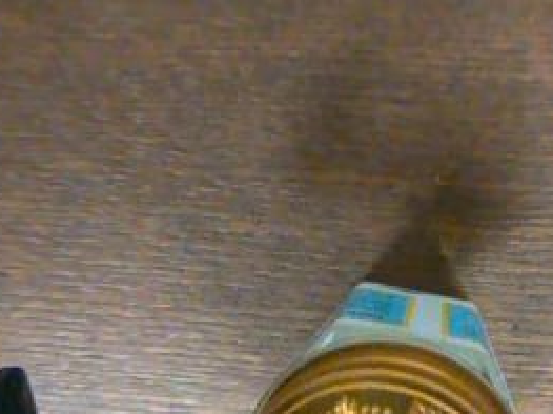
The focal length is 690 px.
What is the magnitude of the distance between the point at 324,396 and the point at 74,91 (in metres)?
0.095

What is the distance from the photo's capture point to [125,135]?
0.151 meters

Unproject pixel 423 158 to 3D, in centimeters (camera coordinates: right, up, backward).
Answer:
(3.0, 1.0, -13.5)

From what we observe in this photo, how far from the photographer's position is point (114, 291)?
0.154 m

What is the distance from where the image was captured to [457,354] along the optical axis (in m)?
0.092

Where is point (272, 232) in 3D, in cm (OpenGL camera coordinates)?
(0.0, -0.5, -14.4)

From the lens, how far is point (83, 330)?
0.515ft

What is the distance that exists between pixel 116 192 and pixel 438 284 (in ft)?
0.233

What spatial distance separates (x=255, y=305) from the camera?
0.480 feet

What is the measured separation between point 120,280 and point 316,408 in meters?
0.076

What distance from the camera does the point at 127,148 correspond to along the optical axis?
0.496ft

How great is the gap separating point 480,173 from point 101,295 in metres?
0.085

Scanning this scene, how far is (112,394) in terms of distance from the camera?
0.156m

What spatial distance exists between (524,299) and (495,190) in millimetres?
23

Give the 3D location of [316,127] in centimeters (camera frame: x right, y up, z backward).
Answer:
(0.9, 1.7, -14.0)

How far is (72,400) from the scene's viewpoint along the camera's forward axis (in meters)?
0.159

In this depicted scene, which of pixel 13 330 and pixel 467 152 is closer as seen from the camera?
pixel 467 152

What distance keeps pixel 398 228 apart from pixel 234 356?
4.4cm

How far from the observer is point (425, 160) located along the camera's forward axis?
5.31 inches

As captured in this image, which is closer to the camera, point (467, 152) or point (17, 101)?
point (467, 152)
